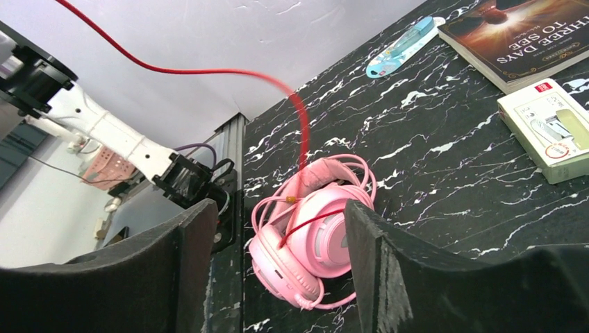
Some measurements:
### How far must the fingertips go to be at the pink headphones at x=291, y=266?
around 7.5 inches

